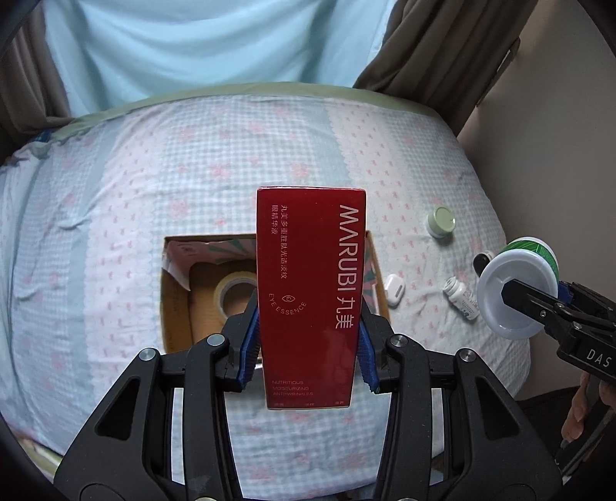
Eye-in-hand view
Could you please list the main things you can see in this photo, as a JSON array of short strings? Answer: ["red carton", "open cardboard box", "roll of tape", "small white case", "white bottle", "green-lidded jar", "white tub", "patterned bedspread", "curtains", "black gripper"]
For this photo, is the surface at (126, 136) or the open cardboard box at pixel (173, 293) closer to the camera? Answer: the open cardboard box at pixel (173, 293)
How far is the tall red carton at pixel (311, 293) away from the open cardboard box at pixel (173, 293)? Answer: 11.5 inches
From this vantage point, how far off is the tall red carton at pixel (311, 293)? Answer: 3.3 inches
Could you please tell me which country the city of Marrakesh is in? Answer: Morocco
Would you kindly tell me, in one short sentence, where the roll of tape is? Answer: The roll of tape is in the open cardboard box.
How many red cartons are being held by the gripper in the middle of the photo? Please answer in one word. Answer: One
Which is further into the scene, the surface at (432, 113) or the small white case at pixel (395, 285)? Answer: the surface at (432, 113)
